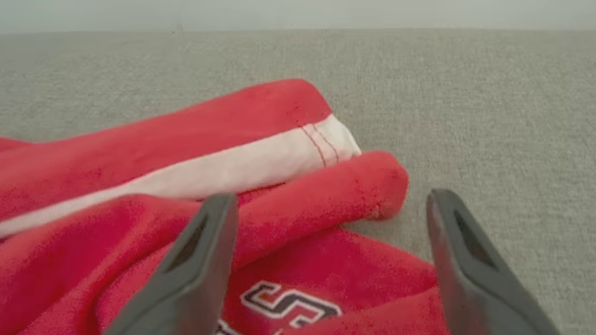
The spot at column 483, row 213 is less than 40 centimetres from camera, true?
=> Yes.
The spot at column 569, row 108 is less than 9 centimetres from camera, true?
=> No.
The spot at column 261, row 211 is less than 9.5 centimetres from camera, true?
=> No.
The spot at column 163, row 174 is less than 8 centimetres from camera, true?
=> No.
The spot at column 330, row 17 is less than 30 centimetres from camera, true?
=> No.
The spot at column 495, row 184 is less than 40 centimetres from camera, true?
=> Yes.
